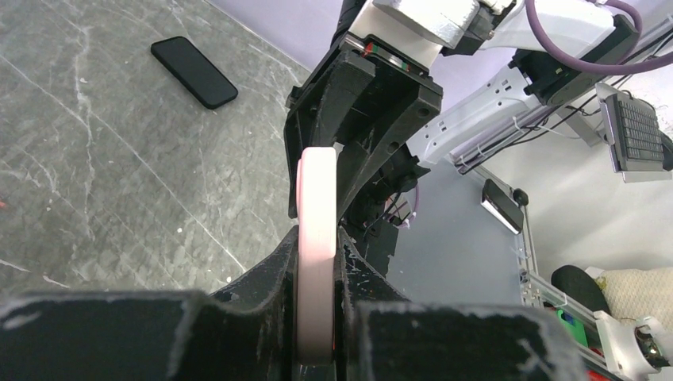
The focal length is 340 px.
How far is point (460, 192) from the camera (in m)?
0.878
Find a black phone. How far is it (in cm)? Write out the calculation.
Location: (174, 51)
Edge pixels: (163, 40), (226, 103)
Size in pixels = √((226 - 163)² + (103 - 40)²) = 89 px
Actual size ≈ 15.4 cm
Depth = focal length · actual size / size in pixels = 340 · 15.4 / 89 = 58.8 cm
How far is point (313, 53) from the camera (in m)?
0.811
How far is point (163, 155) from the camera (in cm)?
50.7
